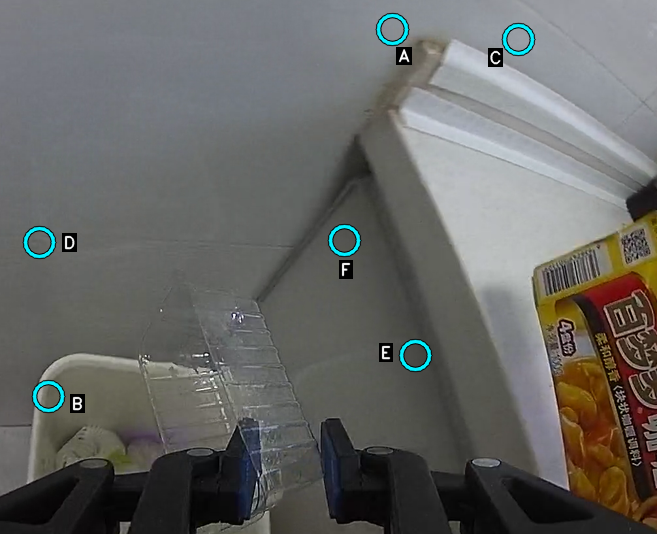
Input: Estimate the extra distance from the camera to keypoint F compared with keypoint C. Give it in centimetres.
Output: 8.0
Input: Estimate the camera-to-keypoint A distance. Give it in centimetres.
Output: 25.1
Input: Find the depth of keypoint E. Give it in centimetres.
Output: 28.5
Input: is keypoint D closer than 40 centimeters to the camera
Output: yes
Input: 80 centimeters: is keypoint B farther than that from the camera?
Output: no
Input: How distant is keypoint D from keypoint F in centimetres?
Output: 22.6
